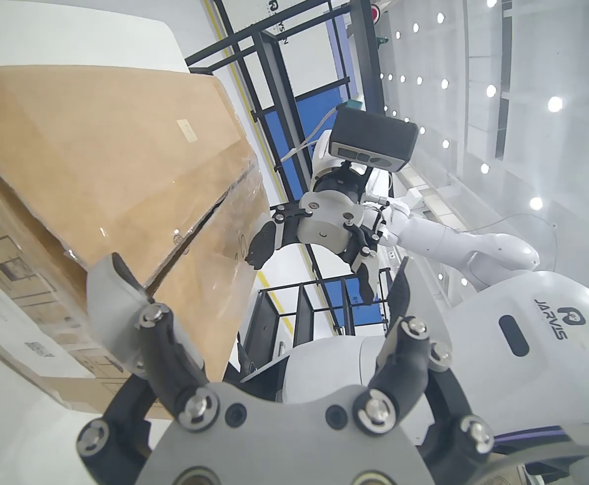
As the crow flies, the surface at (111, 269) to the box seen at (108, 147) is 3.5in.
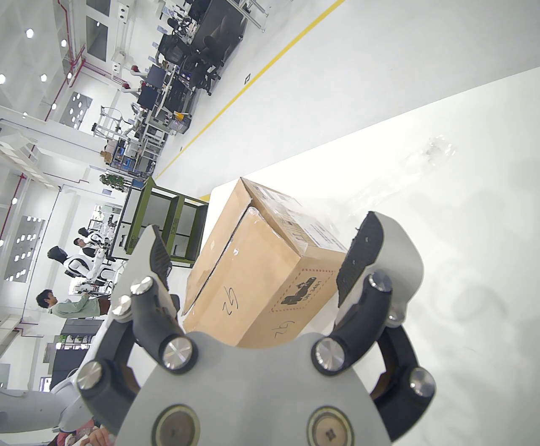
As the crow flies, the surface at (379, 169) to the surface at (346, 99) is 44.0in.
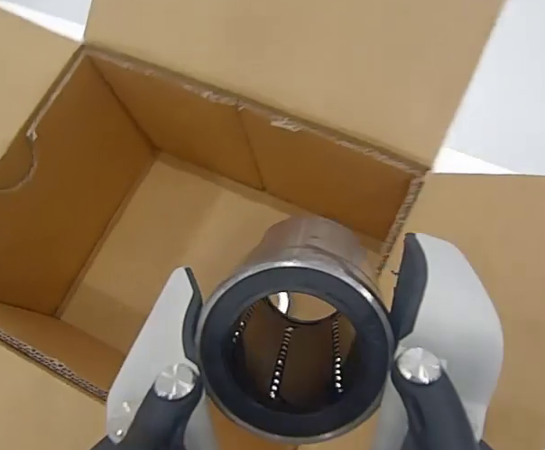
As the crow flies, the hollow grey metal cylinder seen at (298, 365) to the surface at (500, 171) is 16.6in.
